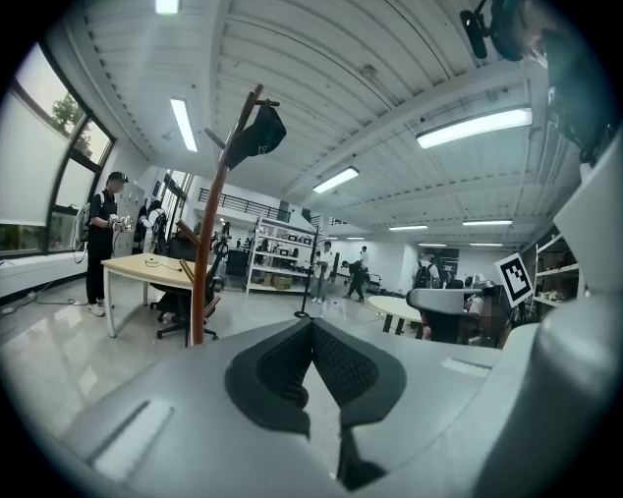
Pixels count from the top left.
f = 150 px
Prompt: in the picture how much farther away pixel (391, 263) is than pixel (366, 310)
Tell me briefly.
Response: 1.83 m, approximately.

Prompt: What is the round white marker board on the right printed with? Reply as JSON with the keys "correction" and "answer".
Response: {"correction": "The marker board is square, not round.", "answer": "a black and white block pattern"}

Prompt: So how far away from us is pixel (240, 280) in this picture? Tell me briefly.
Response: About 3.47 m.

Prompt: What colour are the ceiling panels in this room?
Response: The ceiling panels are white.

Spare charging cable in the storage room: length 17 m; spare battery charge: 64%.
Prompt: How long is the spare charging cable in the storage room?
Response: The spare charging cable is 17 m long.

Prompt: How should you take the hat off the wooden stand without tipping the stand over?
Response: Grip the hat gently, lift it off the peg slowly.

